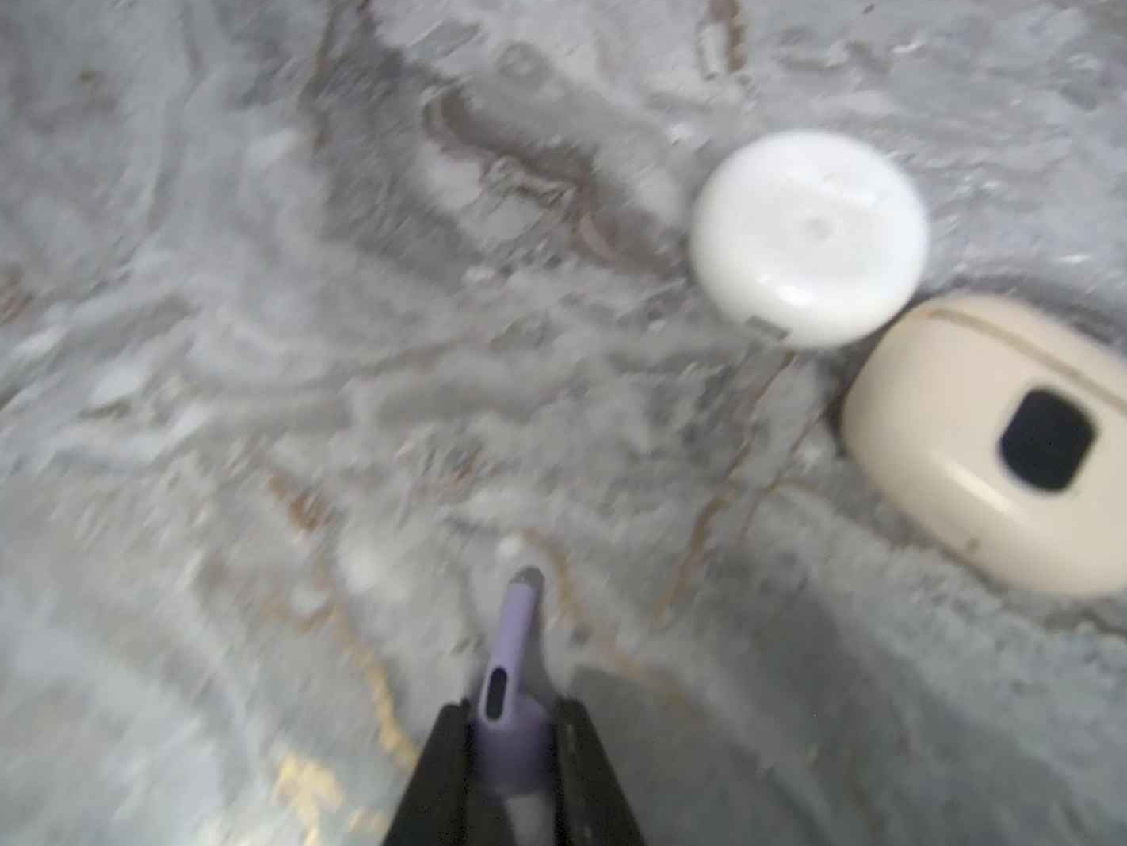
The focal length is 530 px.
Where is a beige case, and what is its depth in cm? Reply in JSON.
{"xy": [953, 436], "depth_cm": 9.3}
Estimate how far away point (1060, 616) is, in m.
0.10
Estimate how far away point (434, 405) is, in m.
0.12
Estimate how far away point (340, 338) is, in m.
0.13
